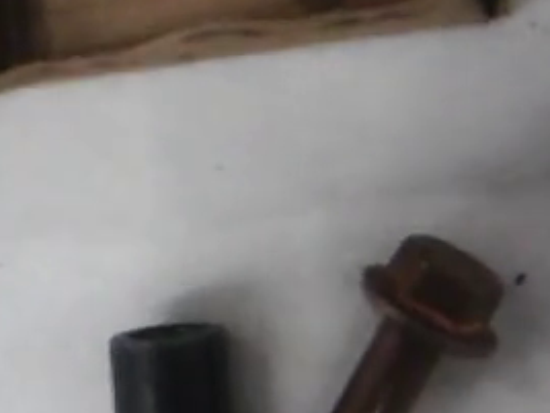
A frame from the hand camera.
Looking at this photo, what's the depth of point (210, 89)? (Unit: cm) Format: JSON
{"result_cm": 15.6}

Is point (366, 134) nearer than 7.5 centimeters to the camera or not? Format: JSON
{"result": false}

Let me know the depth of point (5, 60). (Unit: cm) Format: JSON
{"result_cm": 15.6}

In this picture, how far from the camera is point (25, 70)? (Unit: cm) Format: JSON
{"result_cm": 13.1}

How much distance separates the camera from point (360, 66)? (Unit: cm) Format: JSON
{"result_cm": 14.9}

